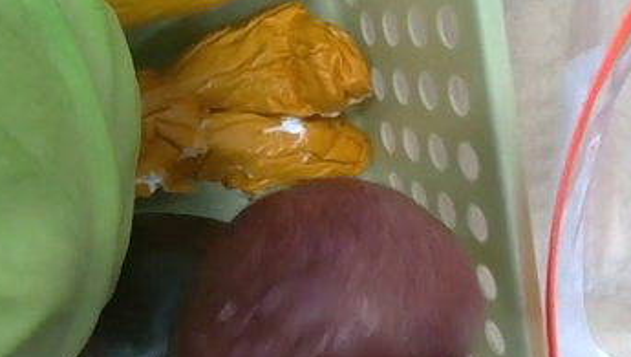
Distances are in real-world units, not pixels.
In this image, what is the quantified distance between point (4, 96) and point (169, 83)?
0.10 m

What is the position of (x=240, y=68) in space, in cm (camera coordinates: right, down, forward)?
(-1.9, -2.8, 21.0)

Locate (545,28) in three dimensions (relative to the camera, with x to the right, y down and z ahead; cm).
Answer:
(7.4, -4.8, 25.5)

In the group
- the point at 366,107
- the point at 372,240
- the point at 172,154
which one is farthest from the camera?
the point at 366,107

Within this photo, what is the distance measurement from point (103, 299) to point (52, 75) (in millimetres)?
39

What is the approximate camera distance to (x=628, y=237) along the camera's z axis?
277 millimetres

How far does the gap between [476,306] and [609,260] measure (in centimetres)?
15.2

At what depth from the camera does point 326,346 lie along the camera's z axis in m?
0.13

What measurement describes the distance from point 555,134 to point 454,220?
0.09 meters

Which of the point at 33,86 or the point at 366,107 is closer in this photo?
the point at 33,86

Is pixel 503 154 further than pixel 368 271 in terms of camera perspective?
Yes

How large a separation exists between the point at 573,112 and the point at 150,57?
0.453ft

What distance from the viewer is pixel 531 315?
17.5 centimetres

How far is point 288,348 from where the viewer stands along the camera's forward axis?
127 millimetres

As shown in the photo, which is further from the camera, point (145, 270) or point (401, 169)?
point (401, 169)

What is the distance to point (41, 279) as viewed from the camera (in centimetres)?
11.2

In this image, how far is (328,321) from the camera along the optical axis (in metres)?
0.13

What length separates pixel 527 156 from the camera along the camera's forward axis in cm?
26.1

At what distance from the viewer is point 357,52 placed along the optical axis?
0.21 meters

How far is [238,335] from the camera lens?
130mm

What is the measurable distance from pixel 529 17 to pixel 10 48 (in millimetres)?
181

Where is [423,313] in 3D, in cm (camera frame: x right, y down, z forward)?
(1.9, 2.3, 13.4)

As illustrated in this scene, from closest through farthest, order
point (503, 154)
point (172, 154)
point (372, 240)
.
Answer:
1. point (372, 240)
2. point (503, 154)
3. point (172, 154)
